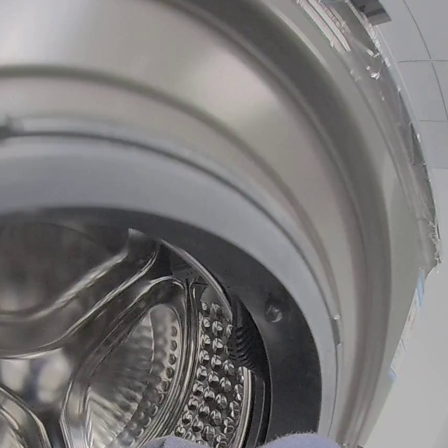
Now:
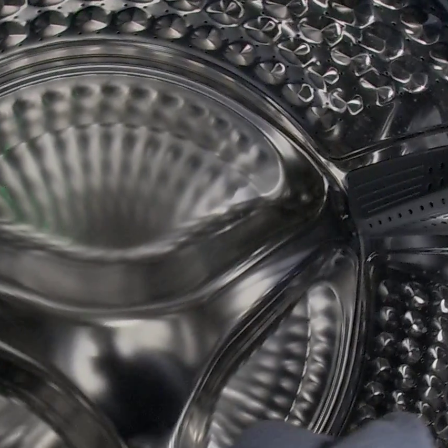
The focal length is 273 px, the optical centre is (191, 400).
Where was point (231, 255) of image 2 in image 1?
[88, 304]
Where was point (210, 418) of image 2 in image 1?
[85, 397]
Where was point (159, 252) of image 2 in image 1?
[45, 311]
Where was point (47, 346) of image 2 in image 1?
out of view
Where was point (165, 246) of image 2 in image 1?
[48, 307]
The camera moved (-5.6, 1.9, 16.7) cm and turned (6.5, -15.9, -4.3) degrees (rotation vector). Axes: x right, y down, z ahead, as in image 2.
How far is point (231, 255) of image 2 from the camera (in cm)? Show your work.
In image 1: (88, 304)
Lens distortion: too large to triangulate
Depth by eye ≈ 18.3 cm
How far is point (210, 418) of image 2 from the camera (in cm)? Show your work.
In image 1: (85, 397)
Lens distortion: too large to triangulate
Depth by eye ≈ 21.3 cm
